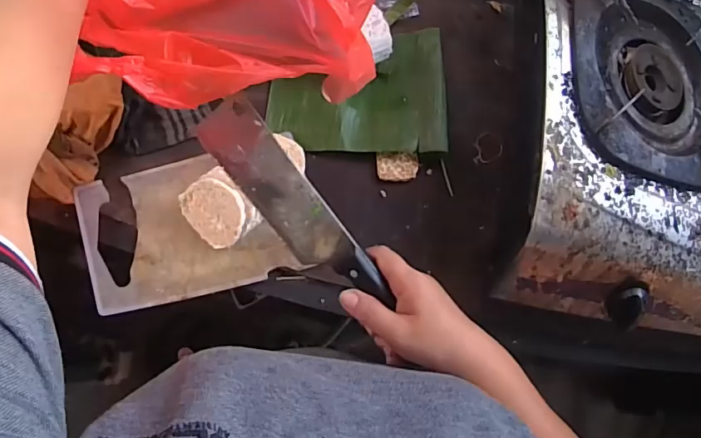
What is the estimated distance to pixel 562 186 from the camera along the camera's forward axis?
41.1 centimetres

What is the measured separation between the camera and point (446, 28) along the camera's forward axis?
58.7cm

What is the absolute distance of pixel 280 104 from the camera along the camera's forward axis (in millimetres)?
531

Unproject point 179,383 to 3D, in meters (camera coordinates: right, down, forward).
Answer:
(-0.094, 0.100, 0.280)

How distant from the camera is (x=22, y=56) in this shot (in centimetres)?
20.9

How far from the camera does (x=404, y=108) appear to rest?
1.742ft

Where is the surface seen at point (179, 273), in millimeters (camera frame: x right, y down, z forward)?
(-166, 57, 487)

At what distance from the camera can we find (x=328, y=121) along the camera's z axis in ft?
1.74

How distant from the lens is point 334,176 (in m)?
0.52

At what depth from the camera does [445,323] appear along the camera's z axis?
0.37 m

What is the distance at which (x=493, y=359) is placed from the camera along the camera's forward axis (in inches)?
14.58

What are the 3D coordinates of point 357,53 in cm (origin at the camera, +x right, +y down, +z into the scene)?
(0.7, -10.3, 31.5)
